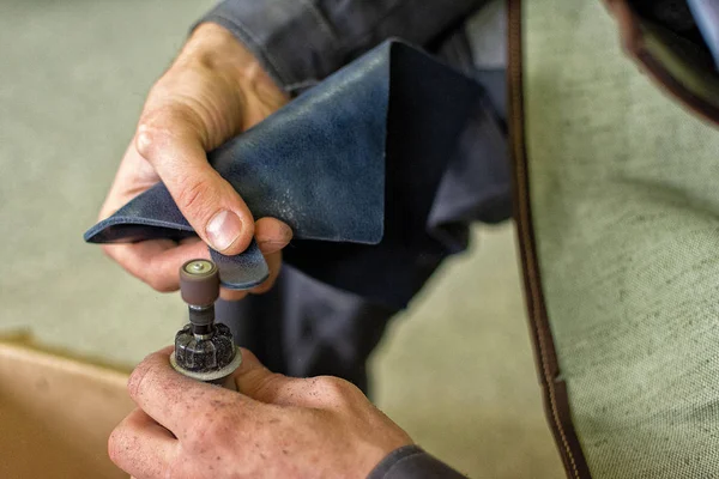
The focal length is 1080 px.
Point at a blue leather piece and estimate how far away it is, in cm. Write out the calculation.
Pixel: (337, 174)
Edge pixels: (85, 238), (484, 98)
Size in pixels = sqrt((484 - 85)^2 + (238 - 98)^2) = 423 px
Physical size: about 19.5 cm
Distance = focal length * physical size / size in pixels = 1080 * 19.5 / 423 = 49.8 cm
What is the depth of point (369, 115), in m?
0.499
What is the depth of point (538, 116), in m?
0.573
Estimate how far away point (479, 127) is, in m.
0.603
